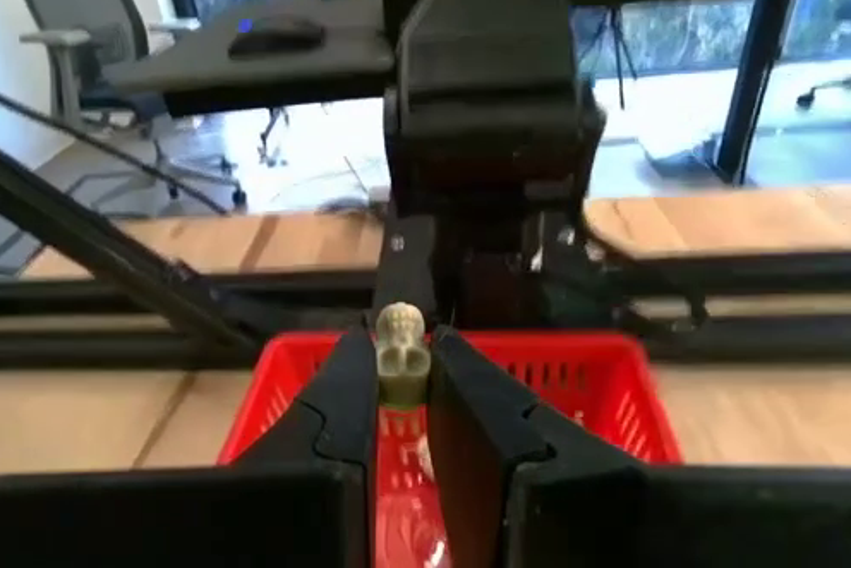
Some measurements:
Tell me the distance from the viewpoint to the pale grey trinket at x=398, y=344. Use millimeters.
About 98 mm
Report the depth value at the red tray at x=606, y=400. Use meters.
About 0.225 m
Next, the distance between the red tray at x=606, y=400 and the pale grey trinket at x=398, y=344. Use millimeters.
About 164 mm
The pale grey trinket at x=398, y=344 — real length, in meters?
About 0.020 m
